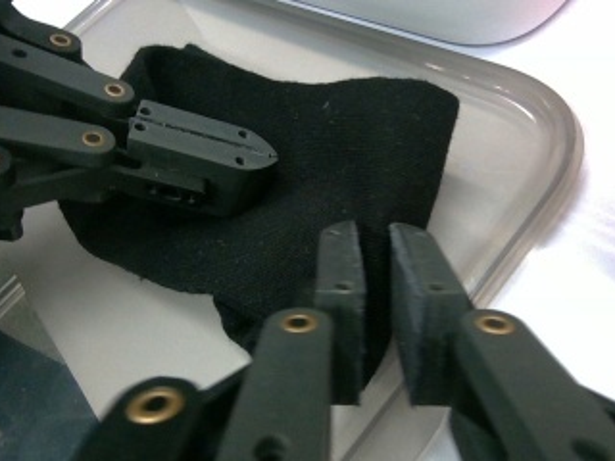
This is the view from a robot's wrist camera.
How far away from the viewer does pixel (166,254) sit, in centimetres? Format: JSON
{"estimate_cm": 12.4}
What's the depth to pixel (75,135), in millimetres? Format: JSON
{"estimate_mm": 105}
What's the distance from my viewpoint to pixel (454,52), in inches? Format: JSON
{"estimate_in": 6.0}
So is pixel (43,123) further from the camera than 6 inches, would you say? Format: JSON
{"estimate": false}
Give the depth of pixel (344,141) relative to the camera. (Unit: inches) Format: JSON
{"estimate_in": 4.4}
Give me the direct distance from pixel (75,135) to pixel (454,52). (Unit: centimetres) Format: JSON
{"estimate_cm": 12.8}
